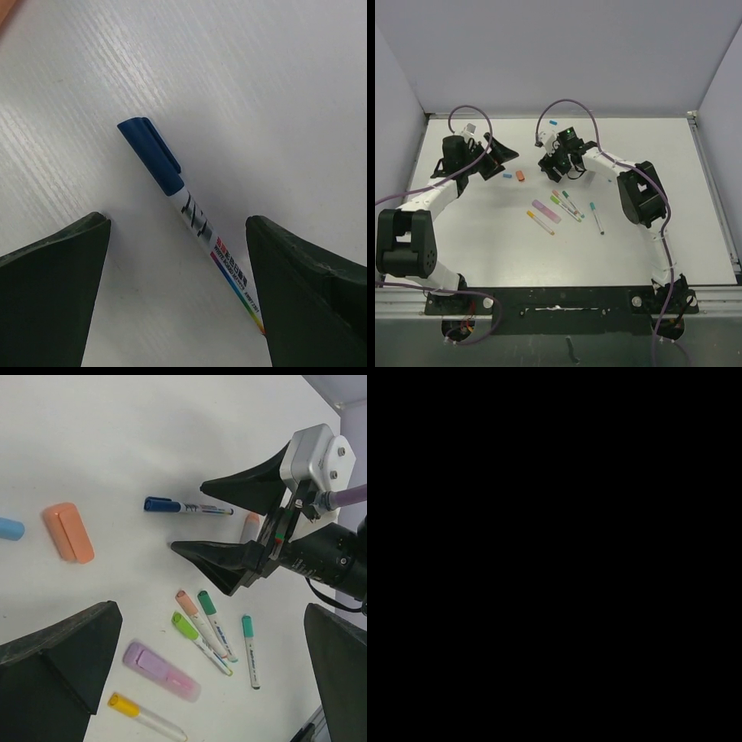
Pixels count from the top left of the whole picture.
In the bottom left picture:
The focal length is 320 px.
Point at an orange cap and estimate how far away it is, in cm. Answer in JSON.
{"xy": [70, 533], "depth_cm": 22.9}
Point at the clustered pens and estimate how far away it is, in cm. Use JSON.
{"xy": [216, 629], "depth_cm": 40.2}
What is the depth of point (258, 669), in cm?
50.3
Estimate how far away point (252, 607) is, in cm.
47.6
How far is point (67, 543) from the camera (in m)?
0.231
